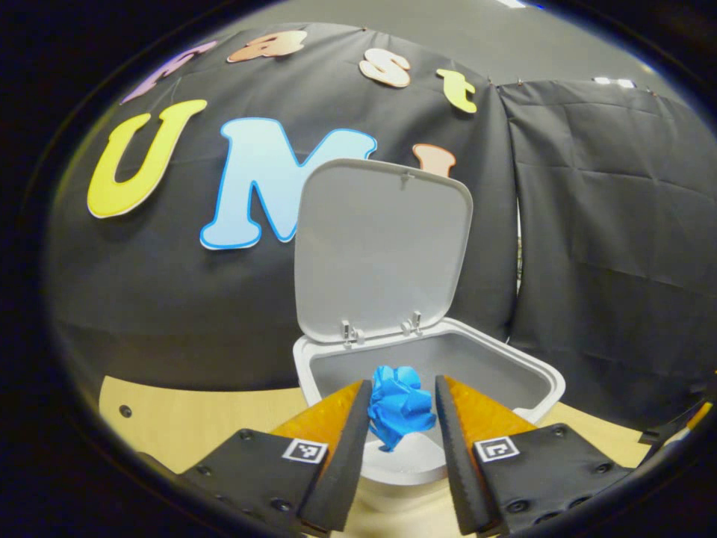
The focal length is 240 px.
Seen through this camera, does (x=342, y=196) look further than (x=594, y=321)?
No

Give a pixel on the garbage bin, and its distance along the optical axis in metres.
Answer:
[441, 366], 0.291 metres

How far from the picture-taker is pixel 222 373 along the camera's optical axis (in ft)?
1.40

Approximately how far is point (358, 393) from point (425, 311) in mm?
179

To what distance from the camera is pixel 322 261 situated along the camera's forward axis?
0.700ft

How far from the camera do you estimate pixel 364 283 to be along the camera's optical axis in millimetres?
236

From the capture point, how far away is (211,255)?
1.307ft

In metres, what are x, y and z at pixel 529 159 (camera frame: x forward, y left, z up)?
(0.677, -0.650, 0.512)

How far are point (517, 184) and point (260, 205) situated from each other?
0.91 metres

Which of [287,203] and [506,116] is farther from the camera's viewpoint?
[506,116]

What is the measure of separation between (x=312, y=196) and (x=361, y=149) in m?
0.40

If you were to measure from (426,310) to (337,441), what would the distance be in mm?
229

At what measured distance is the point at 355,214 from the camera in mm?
214

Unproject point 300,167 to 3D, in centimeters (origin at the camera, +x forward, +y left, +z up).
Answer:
(45.2, 12.8, 24.1)

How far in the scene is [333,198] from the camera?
0.20 meters

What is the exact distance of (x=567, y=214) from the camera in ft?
1.87

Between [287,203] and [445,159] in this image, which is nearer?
[287,203]

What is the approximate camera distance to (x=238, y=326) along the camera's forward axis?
437 mm
